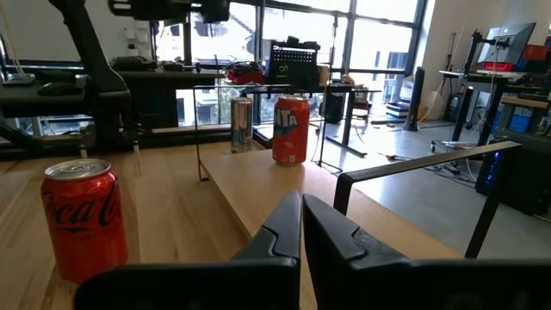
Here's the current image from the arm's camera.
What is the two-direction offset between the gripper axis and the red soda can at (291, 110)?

0.7cm right and 4.0cm down

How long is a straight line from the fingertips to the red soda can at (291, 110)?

38.6cm

